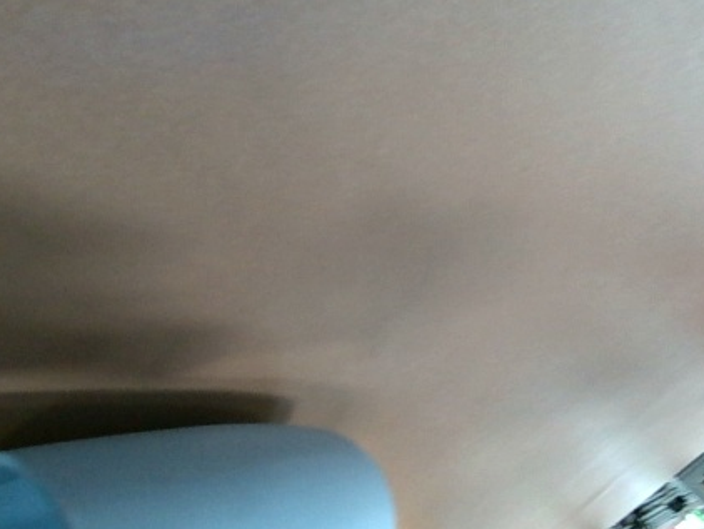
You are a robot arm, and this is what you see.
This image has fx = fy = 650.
Operator: How far is the spot at (40, 413) from where the picture was taken?
(a) 72 cm
(b) 42 cm
(c) 15 cm
(d) 25 cm
Robot: c
Operator: does the spot at (7, 60) sit closer to the lens than the spot at (669, 40) does
(a) No
(b) Yes
Robot: b
Operator: Between the spot at (304, 191) and the spot at (644, 139), which is nearer the lens?
(a) the spot at (644, 139)
(b) the spot at (304, 191)
Robot: b
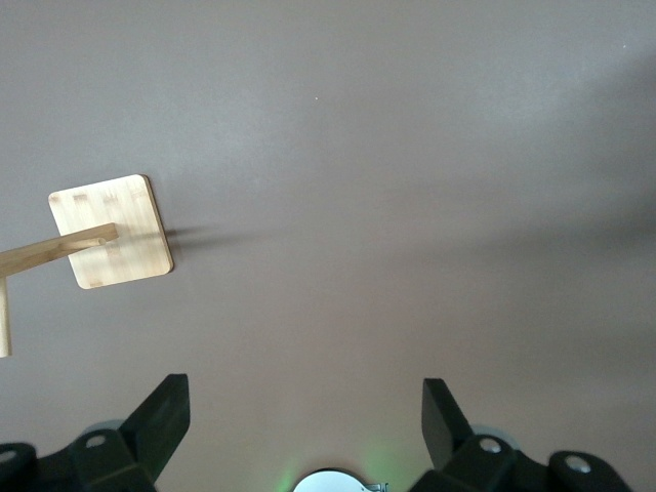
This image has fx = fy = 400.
Operator: How far is the spot at (176, 254) from where the picture was taken?
(a) 64 cm
(b) 112 cm
(c) 36 cm
(d) 21 cm
Robot: a
Operator: does the spot at (549, 341) sit closer to the lens than the spot at (457, 50) does
(a) No
(b) Yes
Robot: a
Operator: Between the spot at (572, 469) and the spot at (331, 58), which is nearer the lens?
(a) the spot at (572, 469)
(b) the spot at (331, 58)
Robot: a
